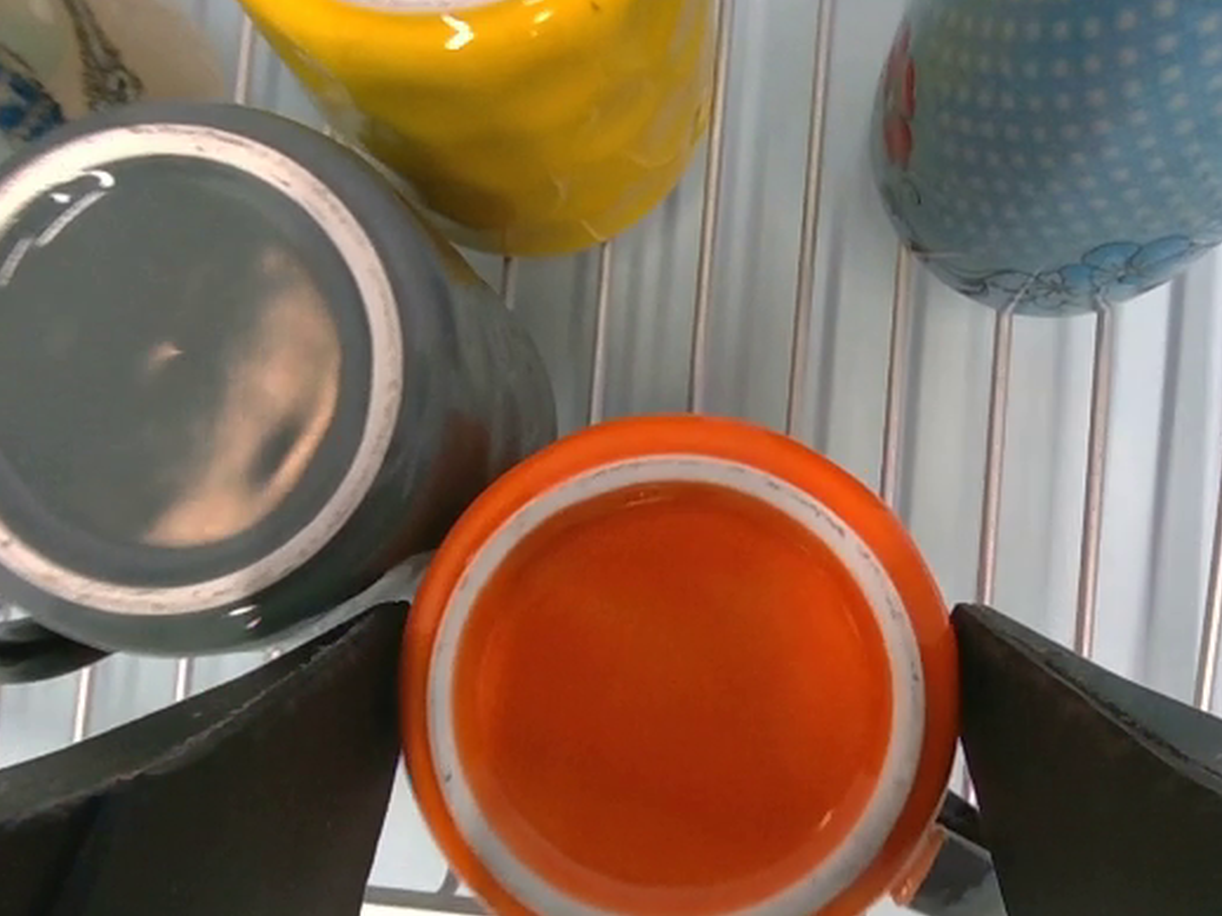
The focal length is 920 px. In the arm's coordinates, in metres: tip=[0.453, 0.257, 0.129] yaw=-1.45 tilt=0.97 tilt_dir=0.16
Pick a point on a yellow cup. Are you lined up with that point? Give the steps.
Yellow cup: pixel (530, 81)
Spot straight below the gripper: (666, 604)
Offset right in the picture ≈ -0.020 m
Offset up in the picture ≈ 0.083 m
Picture right, in the arm's axes = (cos(yaw), sin(yaw)) = (cos(-1.45), sin(-1.45)) = (0.121, -0.993)
Picture up, in the arm's axes = (-sin(yaw), cos(yaw)) = (0.993, 0.121)
Move = offset right · picture right + offset up · picture up = -0.020 · (0.121, -0.993) + 0.083 · (0.993, 0.121) = (0.080, 0.030) m
Target = tip + move = (0.453, 0.257) + (0.080, 0.030) = (0.533, 0.287) m
Distance to move = √(0.080² + 0.030²) = 0.085 m
Lined up (within 0.02 m)? 0.085 ≥ 0.02, so no
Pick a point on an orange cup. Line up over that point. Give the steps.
Orange cup: pixel (679, 676)
Spot straight below the gripper: (666, 604)
Offset right in the picture ≈ 0.003 m
Offset up in the picture ≈ -0.009 m
Picture right, in the arm's axes = (cos(yaw), sin(yaw)) = (cos(-1.45), sin(-1.45)) = (0.121, -0.993)
Picture up, in the arm's axes = (-sin(yaw), cos(yaw)) = (0.993, 0.121)
Move = offset right · picture right + offset up · picture up = 0.003 · (0.121, -0.993) + (-0.009) · (0.993, 0.121) = (-0.009, -0.004) m
Target = tip + move = (0.453, 0.257) + (-0.009, -0.004) = (0.444, 0.253) m
Distance to move = √((-0.009)² + (-0.004)²) = 0.010 m
Lined up before the move (within 0.02 m)? 0.010 < 0.02, so yes
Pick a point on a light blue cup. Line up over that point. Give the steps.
Light blue cup: pixel (1091, 109)
Spot straight below the gripper: (666, 604)
Offset right in the picture ≈ 0.068 m
Offset up in the picture ≈ 0.076 m
Picture right, in the arm's axes = (cos(yaw), sin(yaw)) = (cos(-1.45), sin(-1.45)) = (0.121, -0.993)
Picture up, in the arm's axes = (-sin(yaw), cos(yaw)) = (0.993, 0.121)
Move = offset right · picture right + offset up · picture up = 0.068 · (0.121, -0.993) + 0.076 · (0.993, 0.121) = (0.084, -0.058) m
Target = tip + move = (0.453, 0.257) + (0.084, -0.058) = (0.537, 0.199) m
Distance to move = √(0.084² + (-0.058)²) = 0.102 m
Lined up before the move (within 0.02 m)? 0.102 ≥ 0.02, so no
